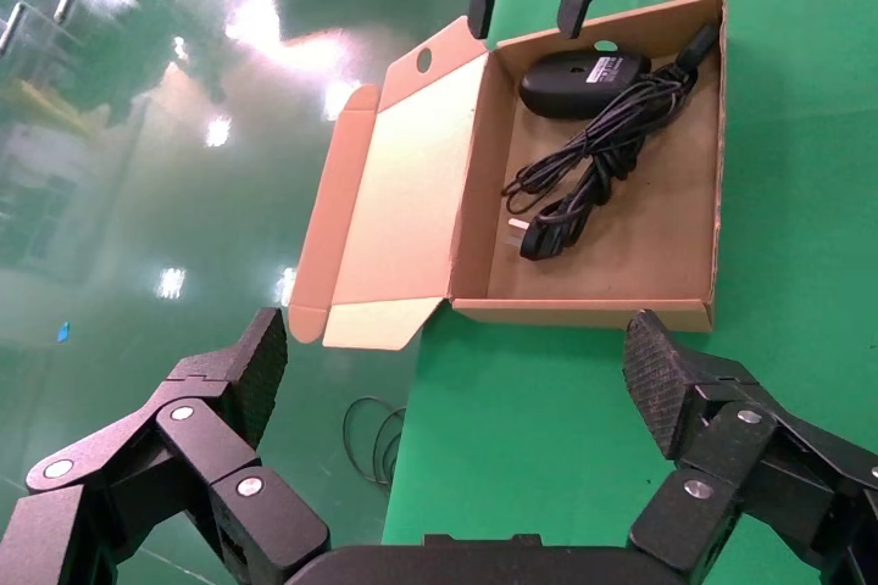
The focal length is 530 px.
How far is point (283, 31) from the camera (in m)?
2.013
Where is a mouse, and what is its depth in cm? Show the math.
Position in the image: (581, 83)
Opposite edges: (583, 119), (585, 49)
Size in pixels = sqrt((585 - 583)**2 + (119 - 49)**2) = 70 px
Physical size ~ 5.7 cm
Depth = focal length * physical size / size in pixels = 530 * 5.7 / 70 = 43.2 cm
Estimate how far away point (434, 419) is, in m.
0.441
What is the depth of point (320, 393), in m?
1.419
